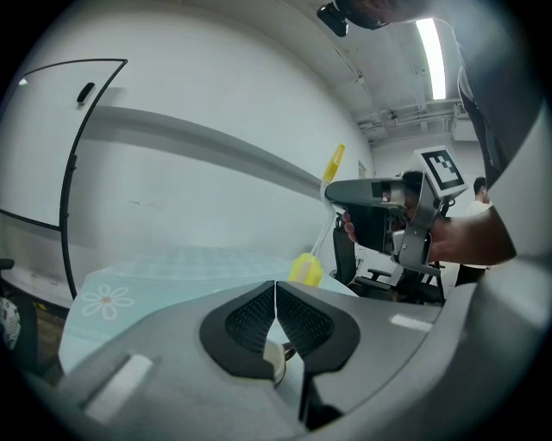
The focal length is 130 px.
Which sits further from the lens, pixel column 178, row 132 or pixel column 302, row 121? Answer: pixel column 302, row 121
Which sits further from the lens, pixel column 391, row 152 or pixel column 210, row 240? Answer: pixel column 391, row 152
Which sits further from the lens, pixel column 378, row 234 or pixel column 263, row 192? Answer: pixel column 263, row 192
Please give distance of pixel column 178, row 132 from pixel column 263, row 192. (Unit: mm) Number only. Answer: 834
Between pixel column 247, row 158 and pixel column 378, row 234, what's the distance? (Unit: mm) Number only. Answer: 1102
